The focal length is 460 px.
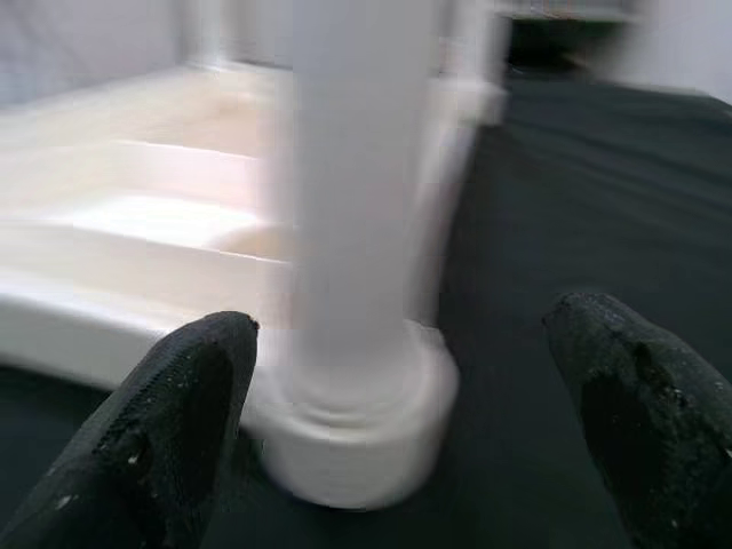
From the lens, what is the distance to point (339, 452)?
0.436ft

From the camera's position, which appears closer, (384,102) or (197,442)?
(197,442)

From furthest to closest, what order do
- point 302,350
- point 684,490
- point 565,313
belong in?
point 302,350
point 565,313
point 684,490

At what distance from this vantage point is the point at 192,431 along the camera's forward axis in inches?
2.78

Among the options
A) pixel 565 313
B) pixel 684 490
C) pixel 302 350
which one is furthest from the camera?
pixel 302 350

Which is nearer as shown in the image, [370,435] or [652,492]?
[652,492]

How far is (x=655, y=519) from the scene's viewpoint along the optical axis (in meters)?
0.07

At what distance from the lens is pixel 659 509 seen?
2.59 inches

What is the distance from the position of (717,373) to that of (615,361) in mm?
13

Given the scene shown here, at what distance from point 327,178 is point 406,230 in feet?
0.08

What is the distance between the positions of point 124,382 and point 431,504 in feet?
0.37

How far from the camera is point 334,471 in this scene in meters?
0.14

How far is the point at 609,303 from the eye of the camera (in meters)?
0.09

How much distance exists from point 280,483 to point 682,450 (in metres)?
0.12

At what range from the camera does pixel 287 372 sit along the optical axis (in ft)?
0.43

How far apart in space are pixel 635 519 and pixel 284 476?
104 mm

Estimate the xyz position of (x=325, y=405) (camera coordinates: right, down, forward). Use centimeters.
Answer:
(-1.1, 3.7, 13.1)

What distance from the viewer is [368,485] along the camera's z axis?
5.53 inches

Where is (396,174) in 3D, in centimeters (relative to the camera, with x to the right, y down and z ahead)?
(0.7, -2.3, 10.7)

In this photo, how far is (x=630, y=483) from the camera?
0.07 meters

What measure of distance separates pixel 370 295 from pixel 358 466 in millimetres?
54

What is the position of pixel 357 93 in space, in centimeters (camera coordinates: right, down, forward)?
(-0.2, -3.8, 9.8)

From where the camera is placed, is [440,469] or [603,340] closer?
[603,340]
